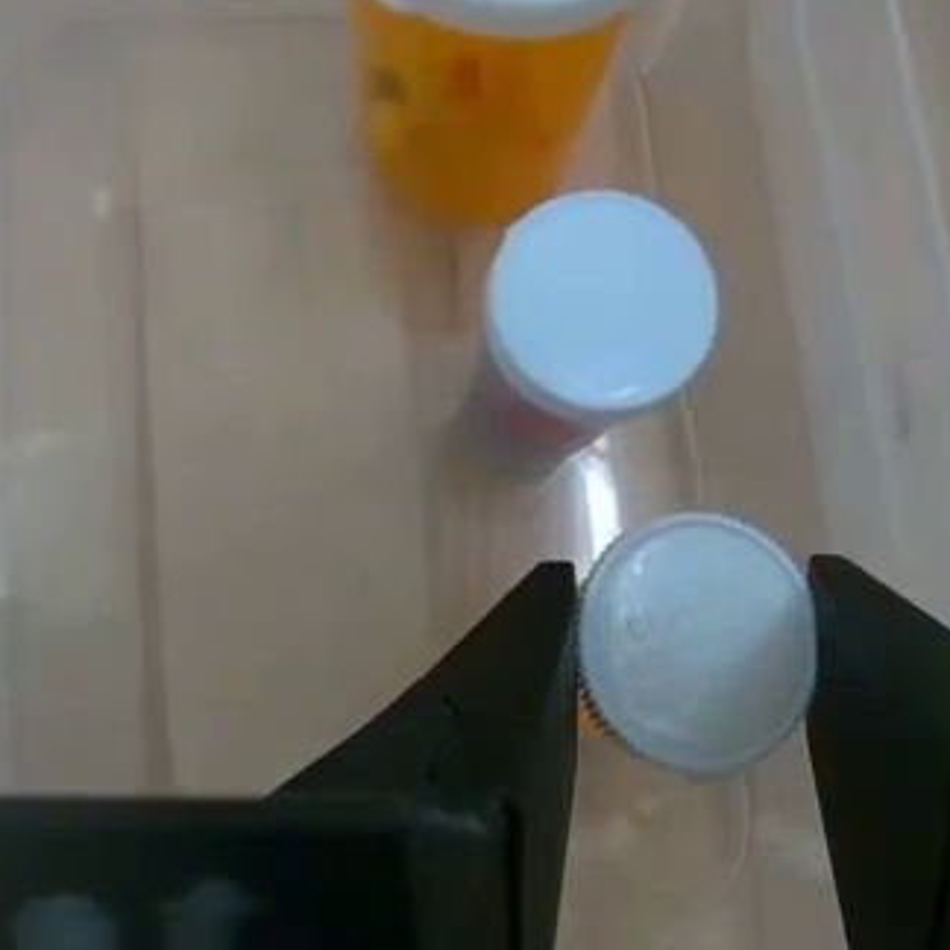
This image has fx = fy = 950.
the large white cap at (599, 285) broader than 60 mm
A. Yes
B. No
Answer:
B
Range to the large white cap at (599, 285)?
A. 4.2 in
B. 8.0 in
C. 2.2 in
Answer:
A
